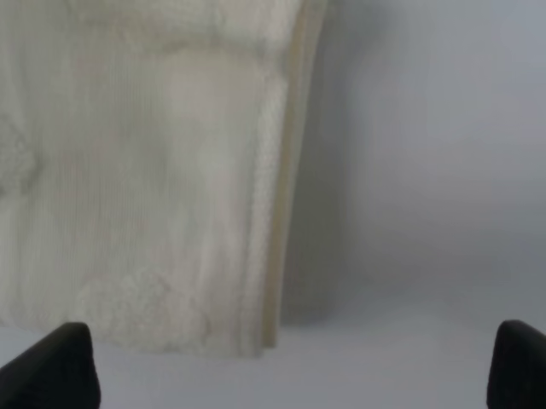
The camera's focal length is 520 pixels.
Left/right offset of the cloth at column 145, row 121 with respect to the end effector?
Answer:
3.9 cm to the left
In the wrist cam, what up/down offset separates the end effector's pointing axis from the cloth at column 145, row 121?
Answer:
3.8 cm up
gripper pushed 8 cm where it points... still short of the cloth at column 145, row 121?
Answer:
No
